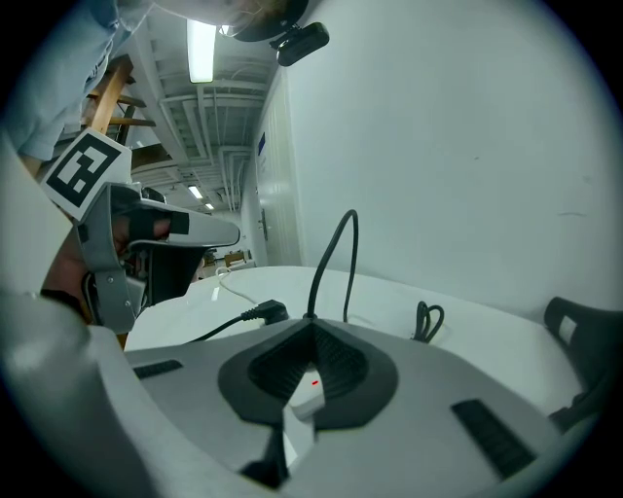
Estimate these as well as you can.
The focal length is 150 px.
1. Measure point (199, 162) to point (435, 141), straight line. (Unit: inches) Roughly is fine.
93
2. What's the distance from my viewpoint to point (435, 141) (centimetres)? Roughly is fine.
18
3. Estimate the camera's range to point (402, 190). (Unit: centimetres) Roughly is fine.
26
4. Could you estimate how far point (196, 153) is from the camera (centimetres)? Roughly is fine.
138
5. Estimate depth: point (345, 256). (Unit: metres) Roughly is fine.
0.45
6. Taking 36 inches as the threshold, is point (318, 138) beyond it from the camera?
No.
